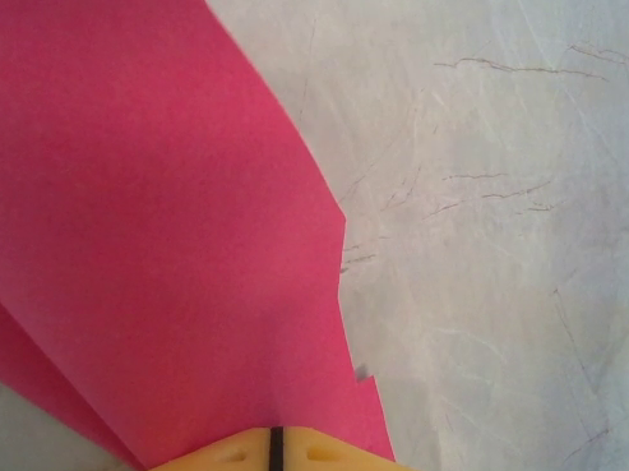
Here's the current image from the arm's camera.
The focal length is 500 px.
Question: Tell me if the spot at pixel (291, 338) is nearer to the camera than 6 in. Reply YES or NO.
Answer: YES.

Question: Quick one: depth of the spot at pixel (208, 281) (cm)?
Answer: The camera is 8.2 cm from the spot at pixel (208, 281).

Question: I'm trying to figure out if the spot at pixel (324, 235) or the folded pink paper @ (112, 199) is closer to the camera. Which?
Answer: It looks like the folded pink paper @ (112, 199) is nearer.

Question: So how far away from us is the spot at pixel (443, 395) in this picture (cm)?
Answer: Around 12.0 cm.

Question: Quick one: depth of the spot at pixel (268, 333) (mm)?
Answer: About 89 mm from the camera.

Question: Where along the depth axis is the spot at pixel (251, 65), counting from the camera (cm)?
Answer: It's about 8.8 cm away.

